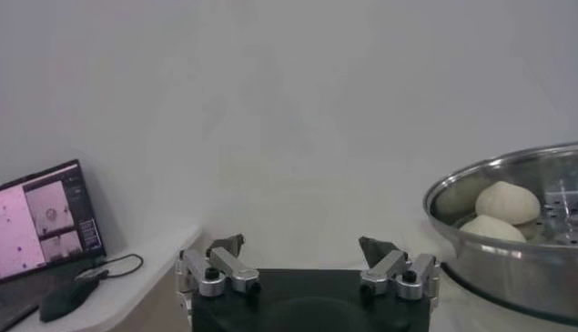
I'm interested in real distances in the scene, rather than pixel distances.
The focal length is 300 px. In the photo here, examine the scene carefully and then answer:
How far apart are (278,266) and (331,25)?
0.583m

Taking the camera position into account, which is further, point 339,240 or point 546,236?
point 339,240

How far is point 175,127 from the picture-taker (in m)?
0.733

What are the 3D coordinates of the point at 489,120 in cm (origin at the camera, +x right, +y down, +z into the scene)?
(43.6, -9.9, 64.9)

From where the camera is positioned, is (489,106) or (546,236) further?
(489,106)

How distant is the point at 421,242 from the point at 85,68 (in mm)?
825

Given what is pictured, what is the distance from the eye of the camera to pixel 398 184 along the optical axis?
69.9 cm

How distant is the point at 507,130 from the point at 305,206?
0.475 metres

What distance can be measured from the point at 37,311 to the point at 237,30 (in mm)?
672

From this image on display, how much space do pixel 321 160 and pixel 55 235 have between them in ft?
2.244

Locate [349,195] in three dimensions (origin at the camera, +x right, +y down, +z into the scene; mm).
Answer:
(143, 70, 715)

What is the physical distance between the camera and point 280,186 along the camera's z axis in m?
0.729

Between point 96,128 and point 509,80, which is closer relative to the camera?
point 509,80

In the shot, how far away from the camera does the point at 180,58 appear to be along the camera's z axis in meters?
0.707

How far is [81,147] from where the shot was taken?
0.760 metres

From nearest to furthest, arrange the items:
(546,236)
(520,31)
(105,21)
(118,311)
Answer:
(546,236)
(118,311)
(520,31)
(105,21)

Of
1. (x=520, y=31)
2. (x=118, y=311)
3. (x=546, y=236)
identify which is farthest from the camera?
(x=520, y=31)

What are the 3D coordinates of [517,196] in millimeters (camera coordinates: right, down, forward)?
(322, 42, 418)

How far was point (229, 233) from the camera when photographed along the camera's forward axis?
760 mm

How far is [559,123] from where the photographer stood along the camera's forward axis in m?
0.630

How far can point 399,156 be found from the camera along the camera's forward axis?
0.689m

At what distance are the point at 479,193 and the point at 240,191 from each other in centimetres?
50.0

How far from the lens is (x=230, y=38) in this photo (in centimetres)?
68.8
